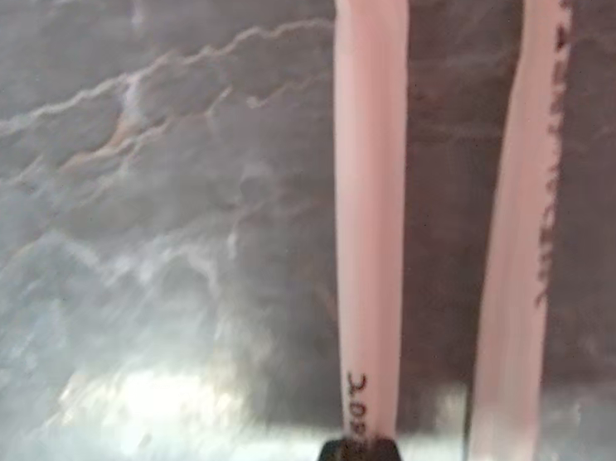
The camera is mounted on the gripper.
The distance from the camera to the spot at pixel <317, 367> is 11.3 centimetres.
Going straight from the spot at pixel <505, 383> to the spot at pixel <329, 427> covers 3.5 centimetres.
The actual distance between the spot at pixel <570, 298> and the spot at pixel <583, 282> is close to 0.4 centimetres.
